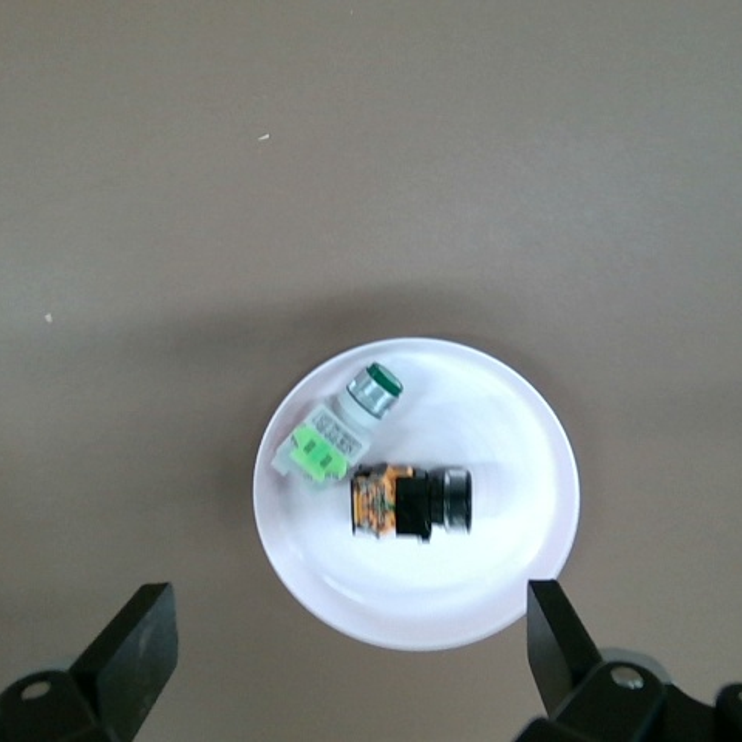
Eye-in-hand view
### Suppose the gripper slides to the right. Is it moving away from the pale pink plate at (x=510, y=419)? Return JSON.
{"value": false}

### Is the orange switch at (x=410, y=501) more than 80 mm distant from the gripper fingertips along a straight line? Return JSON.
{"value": true}

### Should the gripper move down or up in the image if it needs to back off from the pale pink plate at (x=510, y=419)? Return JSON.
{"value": "down"}

